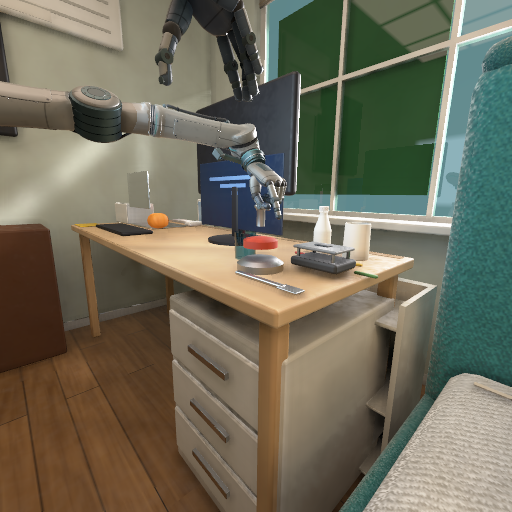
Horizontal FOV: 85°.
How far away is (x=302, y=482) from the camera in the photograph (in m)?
0.69

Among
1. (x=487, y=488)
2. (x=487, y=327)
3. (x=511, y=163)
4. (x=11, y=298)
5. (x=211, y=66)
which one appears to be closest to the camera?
(x=487, y=488)

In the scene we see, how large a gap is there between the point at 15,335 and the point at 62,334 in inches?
8.39

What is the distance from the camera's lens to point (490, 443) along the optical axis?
0.49 metres

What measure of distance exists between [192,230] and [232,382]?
1.01 m

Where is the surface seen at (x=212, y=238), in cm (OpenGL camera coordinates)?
(-18.2, 7.3, -116.6)

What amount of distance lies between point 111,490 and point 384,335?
1015mm

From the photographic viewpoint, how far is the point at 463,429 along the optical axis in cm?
51.8

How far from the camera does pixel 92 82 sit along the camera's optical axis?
6.001ft

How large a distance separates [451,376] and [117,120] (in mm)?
1024

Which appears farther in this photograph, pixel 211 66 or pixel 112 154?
pixel 211 66

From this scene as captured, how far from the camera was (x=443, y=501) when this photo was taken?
0.40 m

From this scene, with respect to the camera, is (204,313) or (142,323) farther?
(142,323)

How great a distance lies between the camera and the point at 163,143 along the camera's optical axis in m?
2.21

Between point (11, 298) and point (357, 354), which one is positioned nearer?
point (357, 354)

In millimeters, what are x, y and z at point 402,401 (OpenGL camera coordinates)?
(463, -460, -882)

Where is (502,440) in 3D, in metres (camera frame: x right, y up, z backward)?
(0.437, -0.327, -0.495)

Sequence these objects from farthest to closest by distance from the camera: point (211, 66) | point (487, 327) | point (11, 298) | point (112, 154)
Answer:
point (211, 66) > point (112, 154) > point (11, 298) > point (487, 327)

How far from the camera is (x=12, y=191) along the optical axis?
5.425 ft

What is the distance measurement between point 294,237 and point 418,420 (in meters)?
1.35

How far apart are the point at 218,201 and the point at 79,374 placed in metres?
1.19

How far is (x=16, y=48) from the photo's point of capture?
156.7cm

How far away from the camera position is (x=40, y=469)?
3.185 feet
